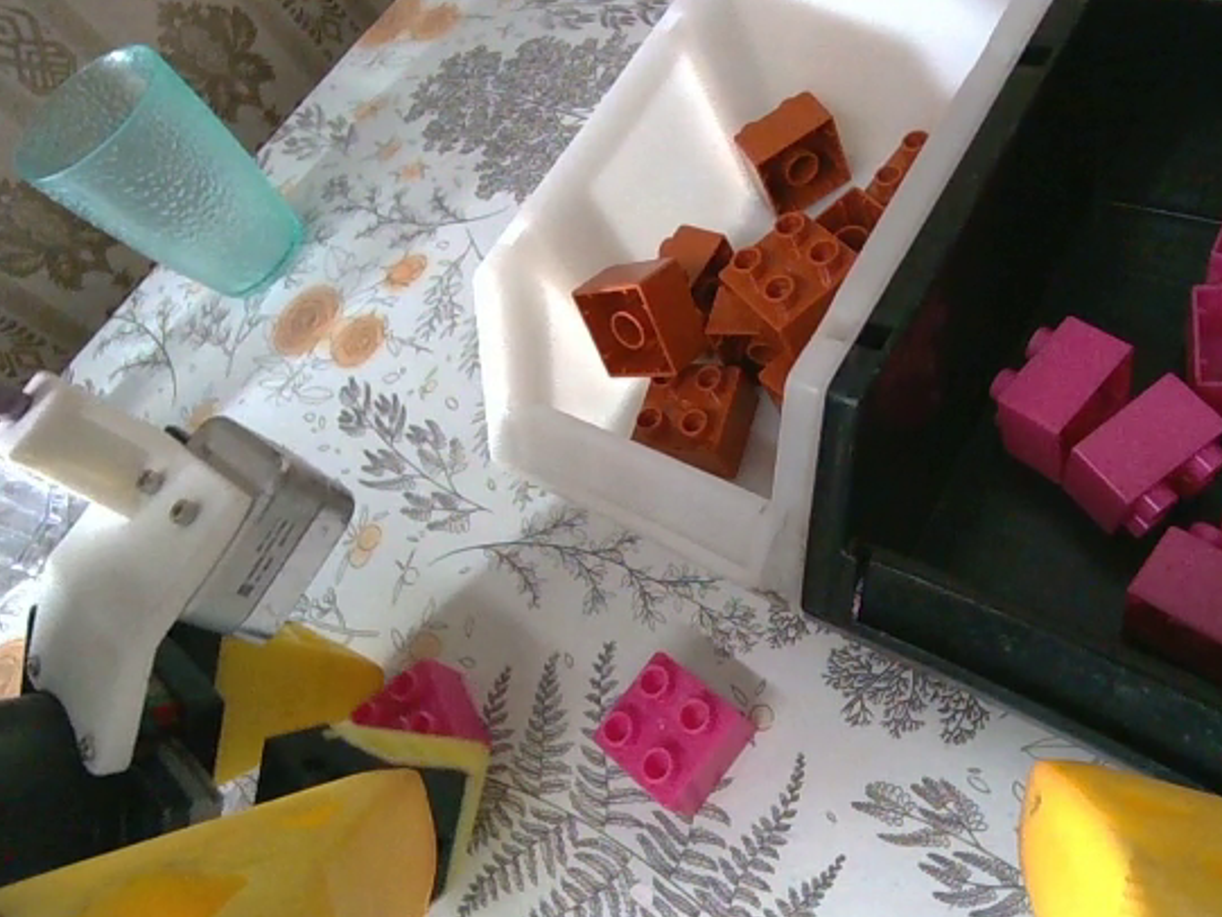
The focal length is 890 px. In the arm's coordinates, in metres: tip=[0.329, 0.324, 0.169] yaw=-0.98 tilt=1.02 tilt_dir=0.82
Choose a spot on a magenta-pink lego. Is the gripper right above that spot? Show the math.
Magenta-pink lego: at (671, 730)
Where the gripper would land: (938, 912)
Offset right in the image: about -0.062 m
Offset up in the image: about 0.046 m
Image right, in the arm's axes = (cos(yaw), sin(yaw)) = (cos(-0.98), sin(-0.98)) = (0.557, -0.830)
Image up, in the arm's axes = (-sin(yaw), cos(yaw)) = (0.830, 0.557)
Move = offset right * image right + offset up * image up = -0.062 * (0.557, -0.830) + 0.046 * (0.830, 0.557) = (0.004, 0.077) m
Goal = tip + move = (0.329, 0.324) + (0.004, 0.077) = (0.333, 0.401) m
Length of the move = sqrt(0.004^2 + 0.077^2) = 0.077 m
Lined up (within 0.02 m)? 0.077 >= 0.02, so no
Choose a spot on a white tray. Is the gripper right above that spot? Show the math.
White tray: at (906, 46)
Where the gripper would land: (938, 912)
Offset right in the image: about 0.034 m, ignoring height (the point only appears left of the landing spot because of the viewpoint)
Offset up in the image: about 0.235 m
Image right, in the arm's axes = (cos(yaw), sin(yaw)) = (cos(-0.98), sin(-0.98)) = (0.557, -0.830)
Image up, in the arm's axes = (-sin(yaw), cos(yaw)) = (0.830, 0.557)
Move = offset right * image right + offset up * image up = 0.034 * (0.557, -0.830) + 0.235 * (0.830, 0.557) = (0.214, 0.103) m
Goal = tip + move = (0.329, 0.324) + (0.214, 0.103) = (0.543, 0.427) m
Length of the move = sqrt(0.214^2 + 0.103^2) = 0.237 m
Lined up (within 0.02 m)? 0.237 >= 0.02, so no
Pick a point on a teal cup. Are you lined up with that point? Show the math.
Teal cup: at (125, 143)
Where the gripper would land: (938, 912)
Offset right in the image: about -0.271 m
Offset up in the image: about 0.283 m
Image right, in the arm's axes = (cos(yaw), sin(yaw)) = (cos(-0.98), sin(-0.98)) = (0.557, -0.830)
Image up, in the arm's axes = (-sin(yaw), cos(yaw)) = (0.830, 0.557)
Move = offset right * image right + offset up * image up = -0.271 * (0.557, -0.830) + 0.283 * (0.830, 0.557) = (0.084, 0.383) m
Goal = tip + move = (0.329, 0.324) + (0.084, 0.383) = (0.413, 0.707) m
Length of the move = sqrt(0.084^2 + 0.383^2) = 0.392 m
Lined up (within 0.02 m)? 0.392 >= 0.02, so no
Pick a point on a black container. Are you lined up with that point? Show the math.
Black container: at (1157, 82)
Where the gripper would land: (938, 912)
Offset right in the image: about 0.095 m
Offset up in the image: about 0.194 m
Image right, in the arm's axes = (cos(yaw), sin(yaw)) = (cos(-0.98), sin(-0.98)) = (0.557, -0.830)
Image up, in the arm's axes = (-sin(yaw), cos(yaw)) = (0.830, 0.557)
Move = offset right * image right + offset up * image up = 0.095 * (0.557, -0.830) + 0.194 * (0.830, 0.557) = (0.214, 0.029) m
Goal = tip + move = (0.329, 0.324) + (0.214, 0.029) = (0.543, 0.353) m
Length of the move = sqrt(0.214^2 + 0.029^2) = 0.216 m
Lined up (within 0.02 m)? 0.216 >= 0.02, so no
